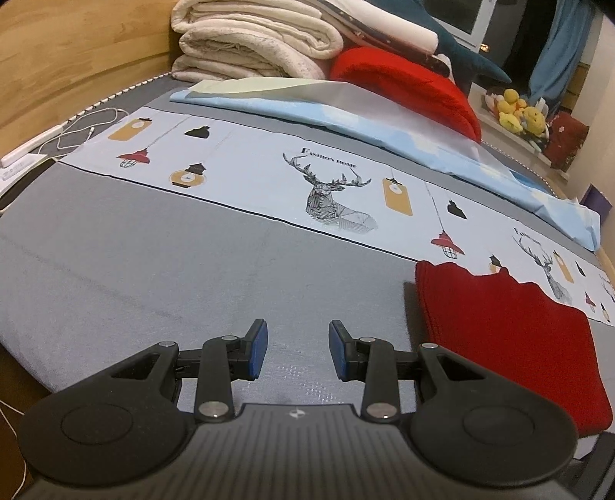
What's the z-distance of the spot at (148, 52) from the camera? 70.3 cm.
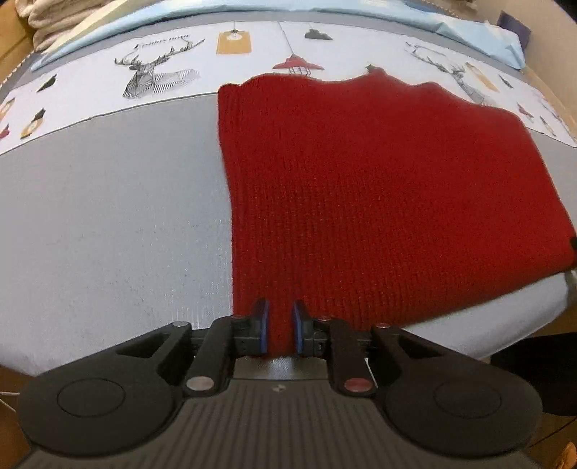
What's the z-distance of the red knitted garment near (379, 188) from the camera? 20.8 cm.
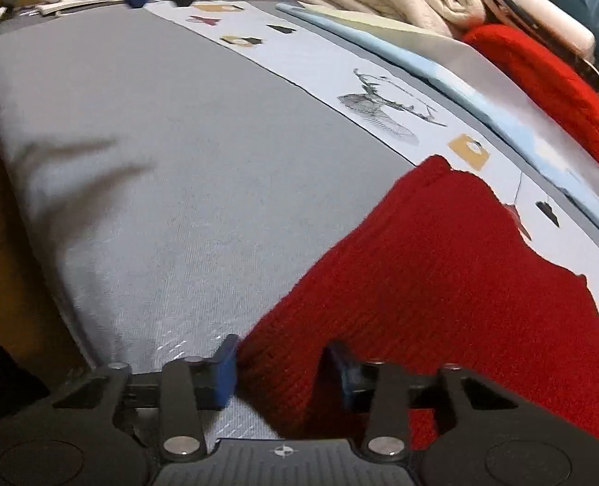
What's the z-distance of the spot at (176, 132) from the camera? 29.3 cm.
